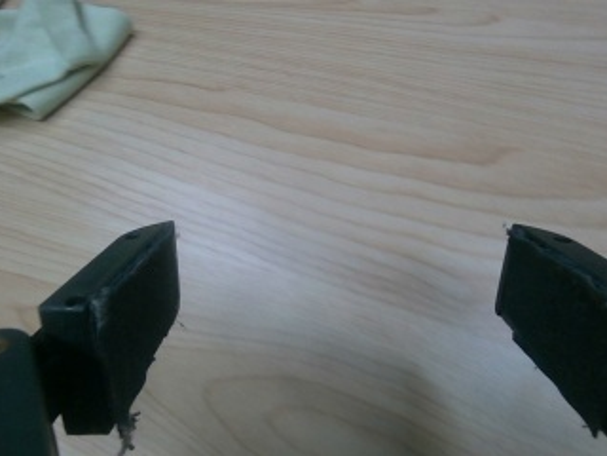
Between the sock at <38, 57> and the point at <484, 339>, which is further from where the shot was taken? the sock at <38, 57>
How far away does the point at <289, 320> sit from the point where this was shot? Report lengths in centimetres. around 13.7 centimetres
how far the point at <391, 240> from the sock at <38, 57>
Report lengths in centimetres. around 19.6 centimetres
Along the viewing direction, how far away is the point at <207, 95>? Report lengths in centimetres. around 20.3 centimetres
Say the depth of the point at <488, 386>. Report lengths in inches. around 4.9 inches
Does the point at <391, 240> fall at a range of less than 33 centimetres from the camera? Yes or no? yes
